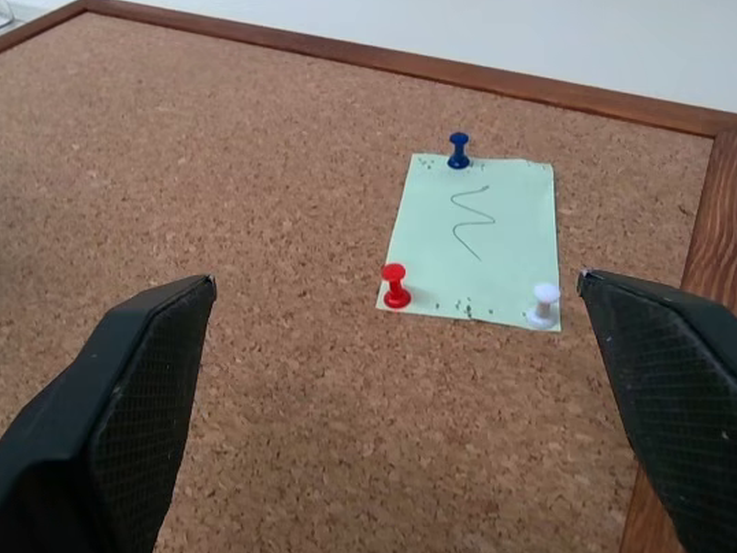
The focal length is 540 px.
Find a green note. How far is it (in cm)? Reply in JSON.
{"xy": [478, 234], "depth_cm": 17.1}
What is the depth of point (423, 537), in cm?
11.0
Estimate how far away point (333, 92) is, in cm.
24.4
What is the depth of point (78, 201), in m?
0.201
